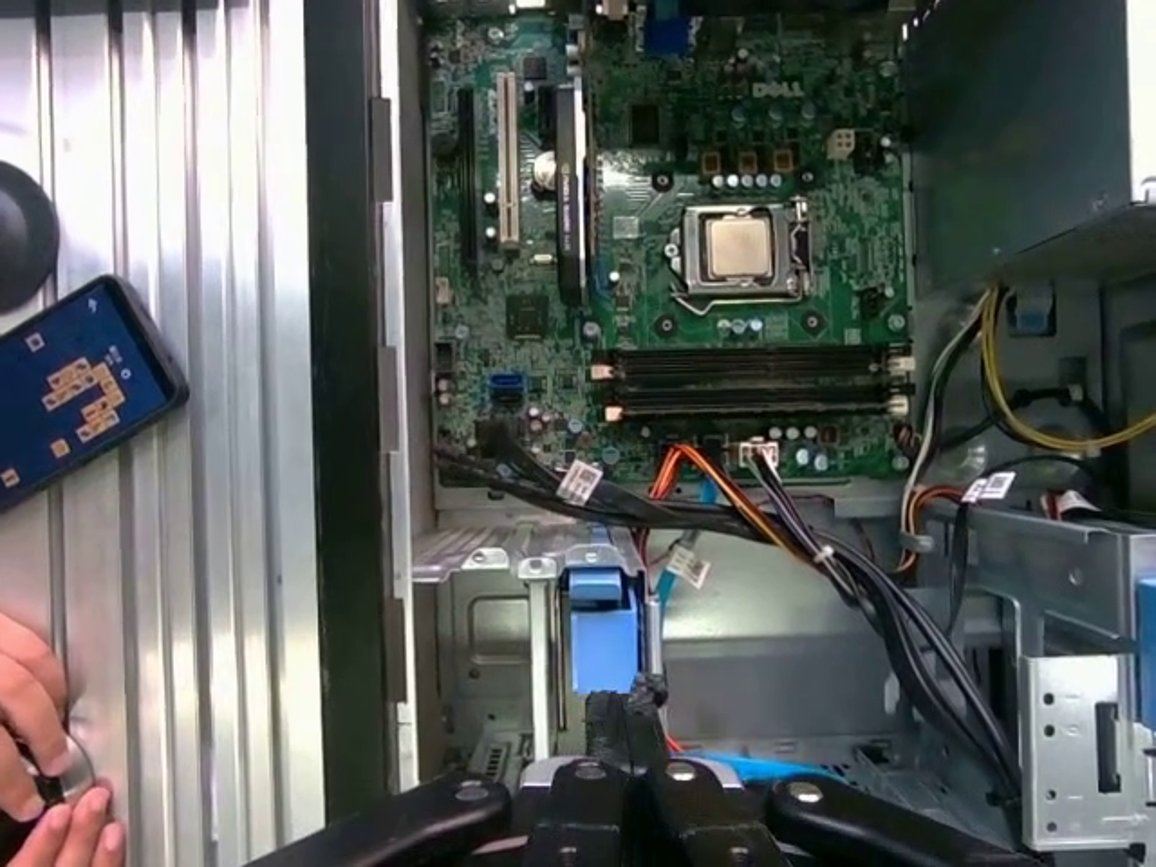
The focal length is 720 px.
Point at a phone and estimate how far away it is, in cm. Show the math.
Position in the image: (91, 374)
Edges: (21, 325), (98, 454)
Apparent span = √((98 - 21)² + (454 - 325)²) = 150 px
Actual span ≈ 8.0 cm
Distance = focal length × actual span / apparent span = 720 × 8.0 / 150 = 38.4 cm
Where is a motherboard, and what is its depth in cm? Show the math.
Position in the image: (672, 262)
Edges: (433, 252), (906, 242)
Apparent span = √((906 - 433)² + (252 - 242)²) = 473 px
Actual span ≈ 24.4 cm
Distance = focal length × actual span / apparent span = 720 × 24.4 / 473 = 37.1 cm
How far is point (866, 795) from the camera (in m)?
0.108
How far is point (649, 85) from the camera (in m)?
0.368
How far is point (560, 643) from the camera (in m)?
0.230
